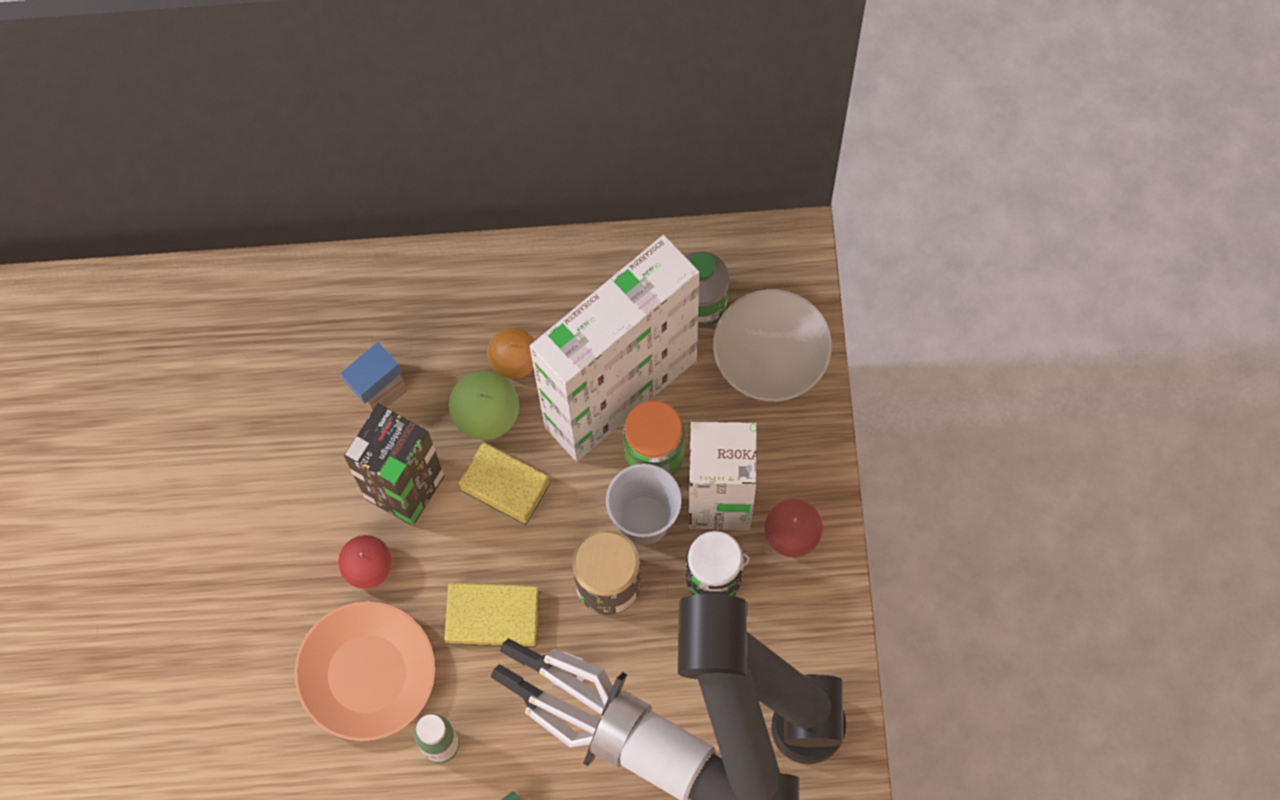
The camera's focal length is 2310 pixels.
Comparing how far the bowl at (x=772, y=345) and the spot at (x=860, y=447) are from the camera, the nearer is the bowl at (x=772, y=345).
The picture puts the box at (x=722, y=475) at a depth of 2.47 m.
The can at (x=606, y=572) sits 2.53 m from the camera.
